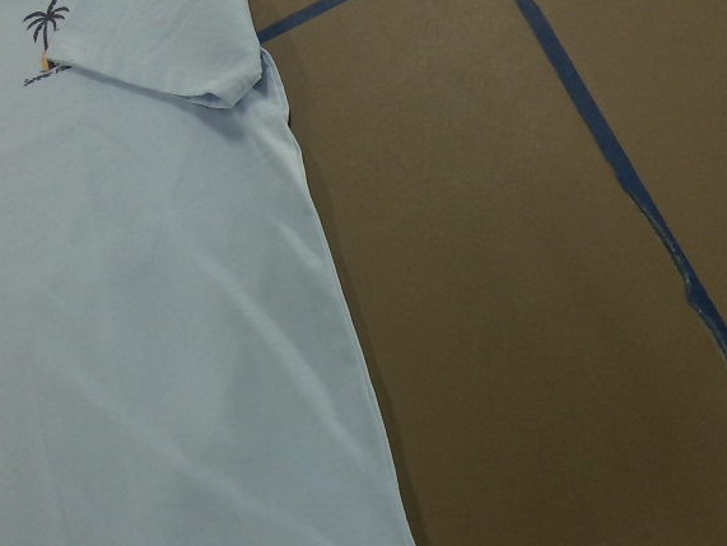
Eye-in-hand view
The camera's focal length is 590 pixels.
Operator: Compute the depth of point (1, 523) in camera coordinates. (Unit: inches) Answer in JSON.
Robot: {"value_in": 13.1}
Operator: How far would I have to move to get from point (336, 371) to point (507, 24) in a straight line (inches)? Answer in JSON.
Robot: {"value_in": 8.7}
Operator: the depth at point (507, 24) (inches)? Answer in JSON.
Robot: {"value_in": 13.4}
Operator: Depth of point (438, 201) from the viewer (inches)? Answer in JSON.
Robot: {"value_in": 12.6}
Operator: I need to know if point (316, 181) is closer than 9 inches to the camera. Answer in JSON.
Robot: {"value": false}
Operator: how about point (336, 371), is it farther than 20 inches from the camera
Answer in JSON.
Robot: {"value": false}
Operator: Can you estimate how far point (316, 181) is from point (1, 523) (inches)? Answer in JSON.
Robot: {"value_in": 10.4}
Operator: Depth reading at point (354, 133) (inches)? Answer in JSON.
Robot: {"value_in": 13.6}
